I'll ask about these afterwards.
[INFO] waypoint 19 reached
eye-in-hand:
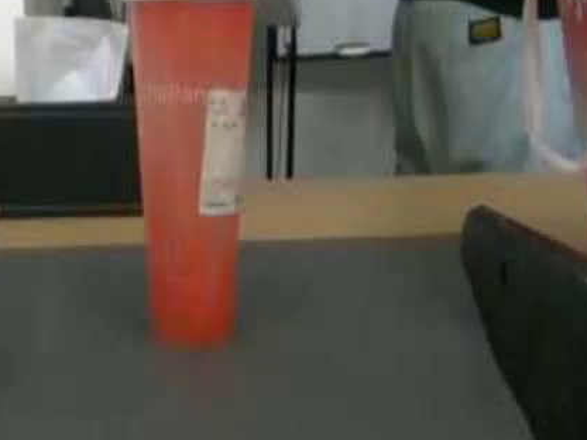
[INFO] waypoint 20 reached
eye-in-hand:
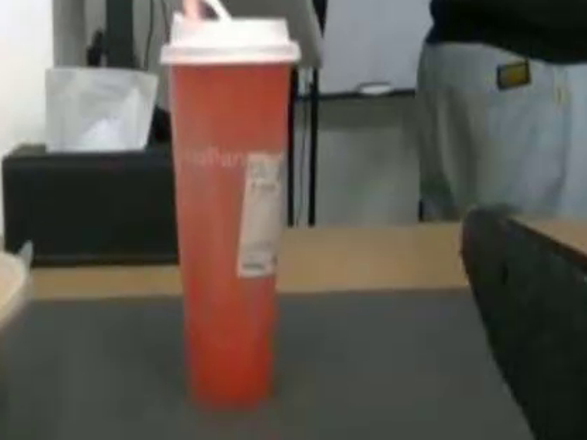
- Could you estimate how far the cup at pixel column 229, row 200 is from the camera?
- 429 millimetres
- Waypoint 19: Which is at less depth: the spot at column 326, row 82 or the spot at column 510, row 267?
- The spot at column 510, row 267
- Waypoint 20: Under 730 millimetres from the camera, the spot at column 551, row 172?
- No
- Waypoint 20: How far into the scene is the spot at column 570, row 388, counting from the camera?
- 106 millimetres
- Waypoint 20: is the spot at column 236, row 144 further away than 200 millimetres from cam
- Yes
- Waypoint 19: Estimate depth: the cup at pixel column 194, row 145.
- 424 millimetres
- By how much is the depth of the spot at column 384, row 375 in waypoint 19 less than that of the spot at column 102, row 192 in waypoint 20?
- 291 millimetres
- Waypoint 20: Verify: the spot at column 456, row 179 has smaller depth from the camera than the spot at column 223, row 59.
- No
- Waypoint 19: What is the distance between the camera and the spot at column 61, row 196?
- 727 millimetres
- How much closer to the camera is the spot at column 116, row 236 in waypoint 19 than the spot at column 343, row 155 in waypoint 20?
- 2413 millimetres
